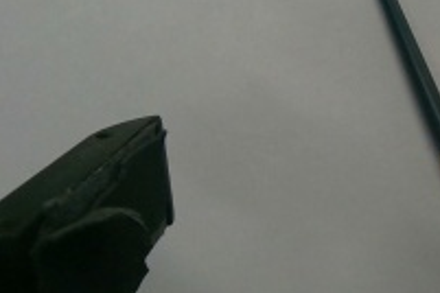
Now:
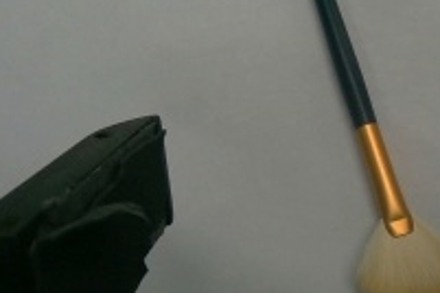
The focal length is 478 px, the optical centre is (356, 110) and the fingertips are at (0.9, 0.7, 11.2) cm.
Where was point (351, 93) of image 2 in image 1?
[435, 122]
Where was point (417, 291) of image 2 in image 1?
out of view
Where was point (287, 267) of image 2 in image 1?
out of view
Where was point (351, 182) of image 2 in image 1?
out of view
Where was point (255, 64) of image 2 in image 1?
[338, 97]
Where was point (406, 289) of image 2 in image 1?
out of view
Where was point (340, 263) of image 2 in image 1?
[435, 289]
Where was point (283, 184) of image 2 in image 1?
[372, 210]
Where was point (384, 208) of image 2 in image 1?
out of view
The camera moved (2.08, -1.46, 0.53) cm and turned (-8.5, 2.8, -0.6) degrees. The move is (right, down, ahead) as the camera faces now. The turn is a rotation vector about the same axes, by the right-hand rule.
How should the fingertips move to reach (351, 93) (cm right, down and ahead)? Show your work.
In image 1: (435, 122)
Lens distortion: small
With the camera's turn undone = (435, 122) rotated by (8.5, -2.8, 0.6) degrees = (412, 52)
Parallax in x = 412 − 351 = 61 px
Pixels from centre = 412 − 356 = 56 px
Depth = (focal length × move right − pixels from centre × move ahead) / parallax = (478 × 2.08 − 56 × 0.53) / 61 = (994.24 − 29.68) / 61 = 964.56 / 61 = 15.8 cm
Right of the camera = (x − centre x) × depth / focal length = (351 − 356) × 15.8 / 478 = -0.2 cm
Down from the camera = (y − centre y) × depth / focal length = (93 − 110) × 15.8 / 478 = -0.6 cm
From the fingertips = (right, down, depth) − fingertips = (-0.2, -0.6, 15.8) − (0.9, 0.7, 11.2) = (-1.1, -1.3, 4.6) cm
Between the fingers? no
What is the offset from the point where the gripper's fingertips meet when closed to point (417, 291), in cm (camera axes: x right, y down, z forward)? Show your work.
In image 1: out of view, so can't triangulate
Depth ≈ 14.1 cm
Right of the camera = (x − centre x) × depth / focal length = (417 − 356) × 14.1 / 478 = 1.8 cm
Down from the camera = (y − centre y) × depth / focal length = (291 − 110) × 14.1 / 478 = 5.3 cm
From the fingertips = (right, down, depth) − fingertips = (1.8, 5.3, 14.1) − (0.9, 0.7, 11.2) = (0.9, 4.6, 2.9) cm
Between the fingers? no
